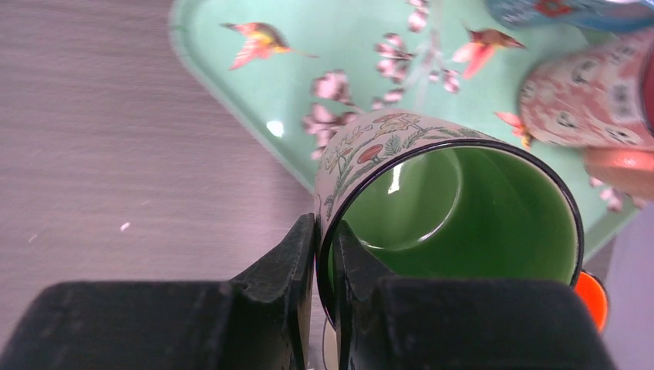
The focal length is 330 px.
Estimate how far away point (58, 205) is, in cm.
29.9
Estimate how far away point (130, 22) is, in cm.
28.3
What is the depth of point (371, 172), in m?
0.118
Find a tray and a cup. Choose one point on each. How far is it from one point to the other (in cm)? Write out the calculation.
Tray: at (271, 90), depth ≈ 30.1 cm
Cup: at (587, 92), depth ≈ 24.6 cm
Offset in the image plane ≈ 24.6 cm
Depth offset = 30.1 - 24.6 = 5.5 cm
Straight-line distance = sqrt(offset in the image plane^2 + depth offset^2) = sqrt(24.6^2 + 5.5^2) = 25.2 cm
